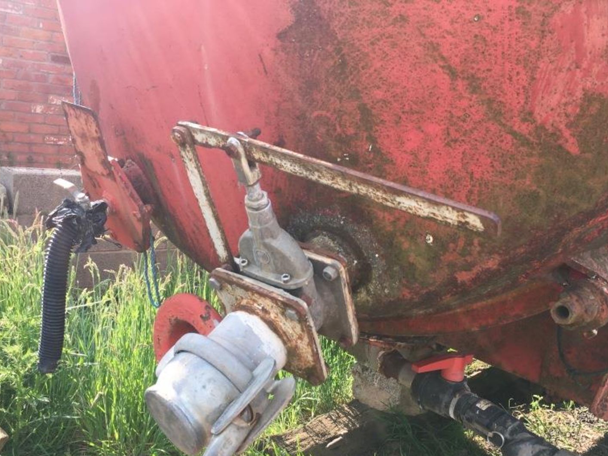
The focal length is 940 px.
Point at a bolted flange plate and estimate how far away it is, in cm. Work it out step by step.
Pixel: (277, 319)
Edge pixels: (216, 268), (326, 369)
Span in the image = sqrt((326 - 216)**2 + (369 - 268)**2) = 149 px
Real span ~ 25.1 cm
Depth = focal length * real span / span in the image = 940 * 25.1 / 149 = 158.3 cm
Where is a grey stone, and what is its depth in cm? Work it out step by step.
Pixel: (34, 188)
Edge pixels: (7, 194), (80, 181)
Span in the image = sqrt((80 - 7)**2 + (194 - 181)**2) = 74 px
Real span ~ 34.3 cm
Depth = focal length * real span / span in the image = 940 * 34.3 / 74 = 435.7 cm
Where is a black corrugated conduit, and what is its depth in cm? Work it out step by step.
Pixel: (58, 271)
Edge pixels: (41, 371), (77, 203)
Span in the image = sqrt((77 - 41)**2 + (371 - 203)**2) = 172 px
Real span ~ 35.6 cm
Depth = focal length * real span / span in the image = 940 * 35.6 / 172 = 194.6 cm
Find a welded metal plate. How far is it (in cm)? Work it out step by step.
Pixel: (108, 180)
Edge pixels: (65, 101), (142, 249)
Span in the image = sqrt((142 - 65)**2 + (249 - 101)**2) = 167 px
Real span ~ 36.1 cm
Depth = focal length * real span / span in the image = 940 * 36.1 / 167 = 203.2 cm
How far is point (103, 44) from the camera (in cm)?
190.3
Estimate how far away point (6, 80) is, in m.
5.598
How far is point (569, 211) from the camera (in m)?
1.486
